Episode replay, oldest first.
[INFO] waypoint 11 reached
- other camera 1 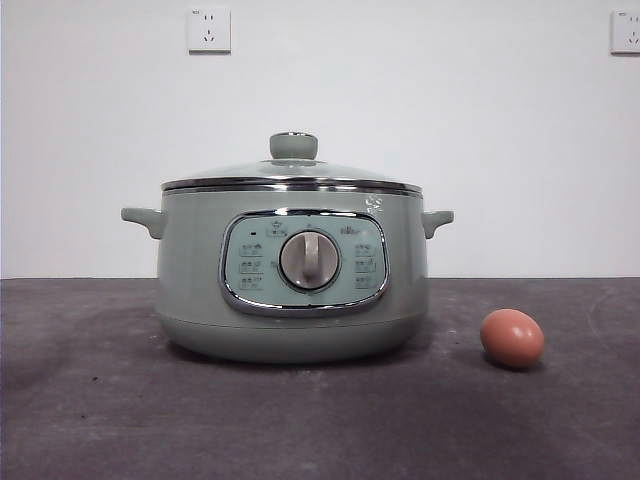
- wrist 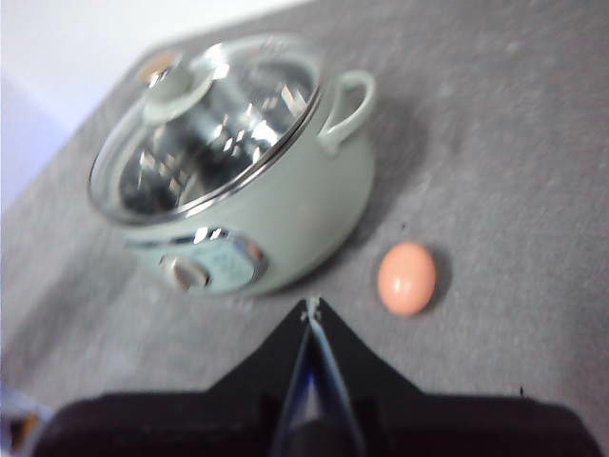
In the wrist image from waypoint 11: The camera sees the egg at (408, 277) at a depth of 316 mm.
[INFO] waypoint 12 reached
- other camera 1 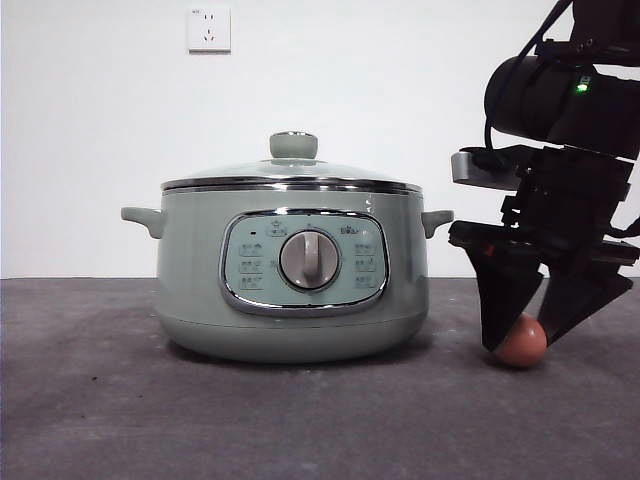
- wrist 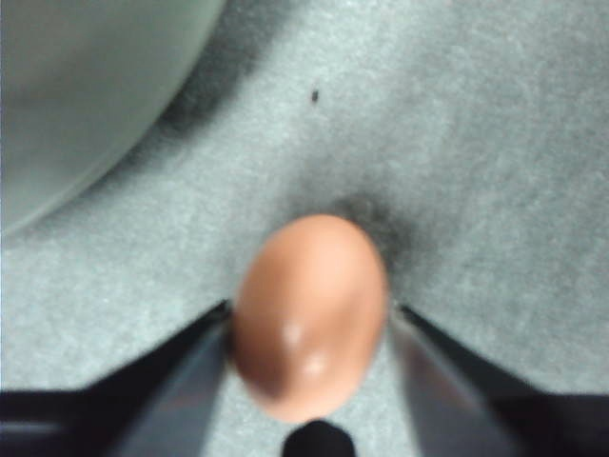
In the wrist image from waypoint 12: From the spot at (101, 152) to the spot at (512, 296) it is 131 mm.
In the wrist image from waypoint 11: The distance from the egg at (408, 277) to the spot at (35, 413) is 414 mm.
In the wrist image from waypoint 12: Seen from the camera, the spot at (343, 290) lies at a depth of 108 mm.
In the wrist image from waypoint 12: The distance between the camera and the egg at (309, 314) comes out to 105 mm.
